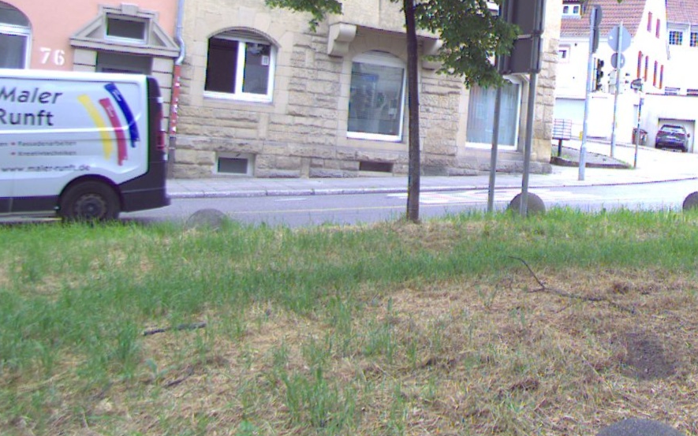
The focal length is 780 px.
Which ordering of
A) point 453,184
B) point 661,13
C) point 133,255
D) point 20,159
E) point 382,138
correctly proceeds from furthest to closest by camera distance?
point 661,13 → point 382,138 → point 453,184 → point 20,159 → point 133,255

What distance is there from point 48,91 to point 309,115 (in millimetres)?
9273

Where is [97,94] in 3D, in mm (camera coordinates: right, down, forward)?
(-2980, -1455, 9837)

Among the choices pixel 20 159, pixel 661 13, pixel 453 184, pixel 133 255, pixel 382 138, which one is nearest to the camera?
pixel 133 255

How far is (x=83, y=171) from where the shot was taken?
389 inches

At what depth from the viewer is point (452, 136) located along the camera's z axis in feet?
65.5

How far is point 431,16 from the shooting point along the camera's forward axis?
8845 mm

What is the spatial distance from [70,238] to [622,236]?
16.2ft

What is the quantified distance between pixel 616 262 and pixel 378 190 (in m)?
9.88

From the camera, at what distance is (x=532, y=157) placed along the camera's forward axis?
20.9 m

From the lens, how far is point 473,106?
68.1 feet

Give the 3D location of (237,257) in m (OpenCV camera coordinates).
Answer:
(-0.81, 0.28, 6.09)

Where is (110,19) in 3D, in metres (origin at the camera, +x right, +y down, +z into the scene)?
(-4.97, -4.06, 17.04)

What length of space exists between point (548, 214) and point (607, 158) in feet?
54.0

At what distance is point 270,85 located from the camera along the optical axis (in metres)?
18.2

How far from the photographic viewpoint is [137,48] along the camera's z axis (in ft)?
55.9

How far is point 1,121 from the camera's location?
31.3 ft

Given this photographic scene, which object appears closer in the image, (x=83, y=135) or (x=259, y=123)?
(x=83, y=135)

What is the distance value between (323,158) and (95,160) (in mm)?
9148

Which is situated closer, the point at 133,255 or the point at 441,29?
the point at 133,255

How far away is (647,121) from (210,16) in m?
35.4

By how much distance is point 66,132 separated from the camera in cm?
974

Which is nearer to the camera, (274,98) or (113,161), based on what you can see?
(113,161)
